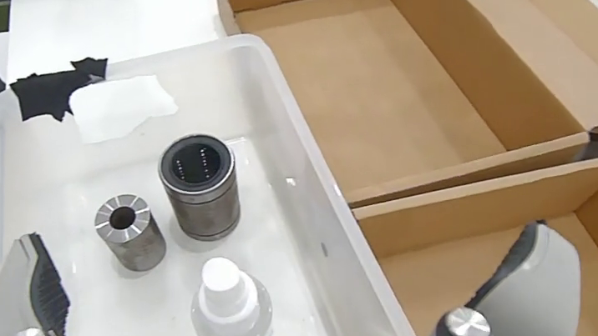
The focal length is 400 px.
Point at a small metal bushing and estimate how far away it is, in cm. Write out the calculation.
Pixel: (124, 223)
Opposite edges: (107, 200), (158, 263)
Span in the image = √((158 − 107)² + (263 − 200)²) = 81 px
Actual span ≈ 6.0 cm
Distance = focal length × actual span / span in the image = 400 × 6.0 / 81 = 29.6 cm
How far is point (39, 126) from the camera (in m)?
0.297
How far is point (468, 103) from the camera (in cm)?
38.6
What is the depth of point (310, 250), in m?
0.297
